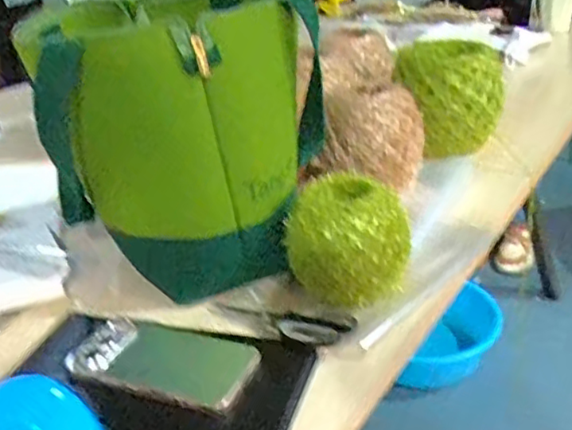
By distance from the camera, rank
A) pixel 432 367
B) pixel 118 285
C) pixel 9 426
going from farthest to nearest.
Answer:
1. pixel 432 367
2. pixel 118 285
3. pixel 9 426

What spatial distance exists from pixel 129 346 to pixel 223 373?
0.088 metres

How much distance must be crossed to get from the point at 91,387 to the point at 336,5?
73.55 inches

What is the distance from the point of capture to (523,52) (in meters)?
1.365

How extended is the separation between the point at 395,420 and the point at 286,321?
1.087 meters

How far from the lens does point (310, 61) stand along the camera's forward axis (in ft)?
2.233

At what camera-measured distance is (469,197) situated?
885mm

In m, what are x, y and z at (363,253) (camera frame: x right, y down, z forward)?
(0.074, 0.037, 0.607)

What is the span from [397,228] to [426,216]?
0.799ft

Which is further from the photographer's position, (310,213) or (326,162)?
(326,162)

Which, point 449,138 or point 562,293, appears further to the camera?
point 562,293

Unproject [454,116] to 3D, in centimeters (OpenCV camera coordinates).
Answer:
(24.5, -14.3, 91.8)

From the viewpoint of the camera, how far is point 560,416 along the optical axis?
164.8 centimetres

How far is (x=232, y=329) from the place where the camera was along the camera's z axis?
62.9 cm

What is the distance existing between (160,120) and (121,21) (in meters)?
0.201

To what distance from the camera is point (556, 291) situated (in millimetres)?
1883

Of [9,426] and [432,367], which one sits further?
[432,367]

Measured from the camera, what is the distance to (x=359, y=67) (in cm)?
111.1

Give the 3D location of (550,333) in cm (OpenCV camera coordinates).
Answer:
(71.1, 31.8, 171.0)

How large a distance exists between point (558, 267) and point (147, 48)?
1.604 m

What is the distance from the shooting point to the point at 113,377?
21.60 inches

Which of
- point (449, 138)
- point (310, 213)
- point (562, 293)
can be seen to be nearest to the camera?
point (310, 213)

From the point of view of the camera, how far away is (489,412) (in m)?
1.593
